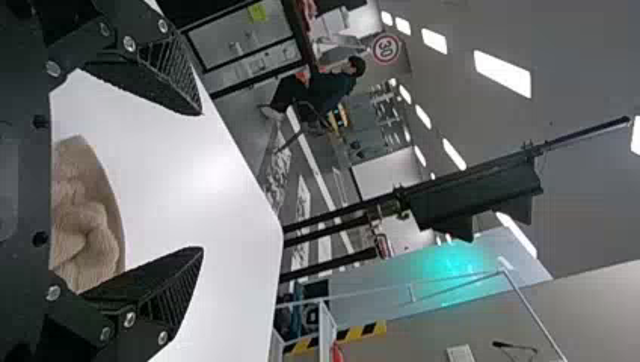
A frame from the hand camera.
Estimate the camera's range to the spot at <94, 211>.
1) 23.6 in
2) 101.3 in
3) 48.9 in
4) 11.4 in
4) 11.4 in
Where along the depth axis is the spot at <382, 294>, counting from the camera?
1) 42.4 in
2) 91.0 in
2) 91.0 in
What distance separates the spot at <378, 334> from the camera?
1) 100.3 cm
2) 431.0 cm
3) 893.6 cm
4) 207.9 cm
4) 207.9 cm
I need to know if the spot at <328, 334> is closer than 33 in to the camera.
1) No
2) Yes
1) No
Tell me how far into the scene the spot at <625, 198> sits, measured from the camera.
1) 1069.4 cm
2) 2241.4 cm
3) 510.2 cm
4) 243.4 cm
4) 243.4 cm
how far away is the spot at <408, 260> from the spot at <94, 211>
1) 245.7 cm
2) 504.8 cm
1) 245.7 cm
